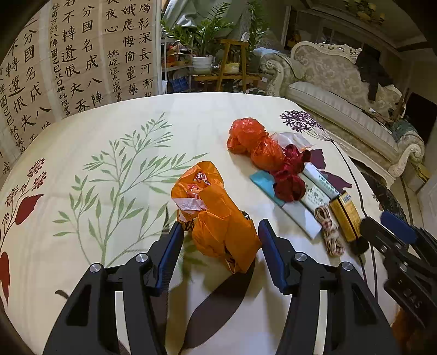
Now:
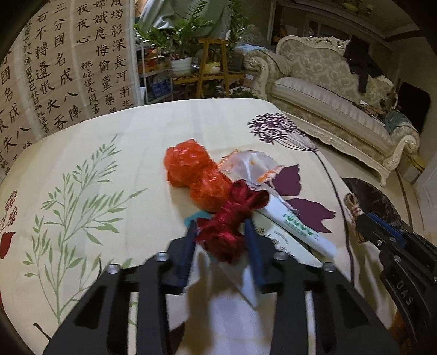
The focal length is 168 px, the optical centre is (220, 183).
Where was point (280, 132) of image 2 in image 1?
[305, 125]
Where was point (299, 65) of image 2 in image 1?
[312, 71]
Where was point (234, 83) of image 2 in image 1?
[248, 84]
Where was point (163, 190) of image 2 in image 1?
[224, 155]
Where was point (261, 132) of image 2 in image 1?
[291, 123]
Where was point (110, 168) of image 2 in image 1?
[166, 137]
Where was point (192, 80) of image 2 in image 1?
[211, 78]
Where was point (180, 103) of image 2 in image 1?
[217, 94]
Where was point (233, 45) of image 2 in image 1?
[252, 48]
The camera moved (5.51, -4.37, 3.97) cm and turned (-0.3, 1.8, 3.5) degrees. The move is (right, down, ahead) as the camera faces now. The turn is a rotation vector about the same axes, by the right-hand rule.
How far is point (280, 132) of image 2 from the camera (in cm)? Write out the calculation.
In image 1: (305, 125)
Lens distortion: too large to triangulate
Estimated depth ~ 25.8 cm
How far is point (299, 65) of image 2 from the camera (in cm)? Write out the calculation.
In image 1: (312, 71)
Lens distortion: too large to triangulate
Estimated depth ~ 141.7 cm
